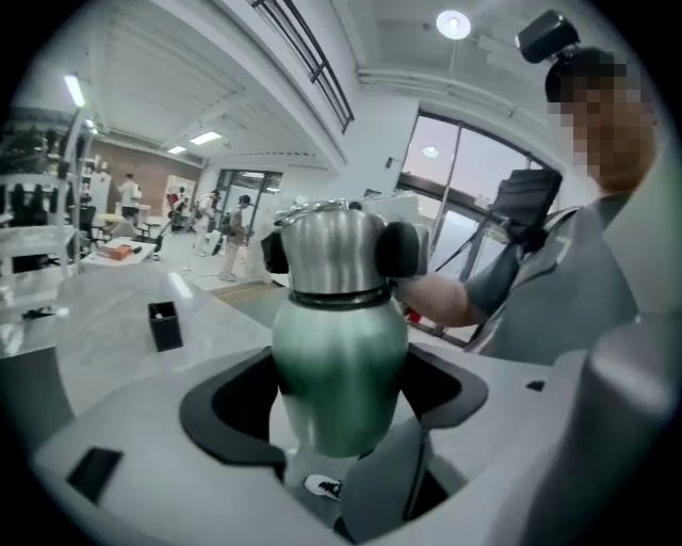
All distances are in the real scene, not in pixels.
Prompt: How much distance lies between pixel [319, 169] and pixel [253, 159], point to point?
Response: My estimate is 2.18 m.

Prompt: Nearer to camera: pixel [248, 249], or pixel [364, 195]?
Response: That's pixel [364, 195].

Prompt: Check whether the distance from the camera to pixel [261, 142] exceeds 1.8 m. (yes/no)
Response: yes

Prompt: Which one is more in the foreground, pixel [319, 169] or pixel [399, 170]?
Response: Pixel [399, 170] is nearer.

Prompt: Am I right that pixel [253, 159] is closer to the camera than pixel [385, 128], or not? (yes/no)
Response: no

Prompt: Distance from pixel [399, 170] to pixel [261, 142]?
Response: About 2.90 m.

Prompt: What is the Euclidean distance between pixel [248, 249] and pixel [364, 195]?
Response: Estimated: 2.68 m.

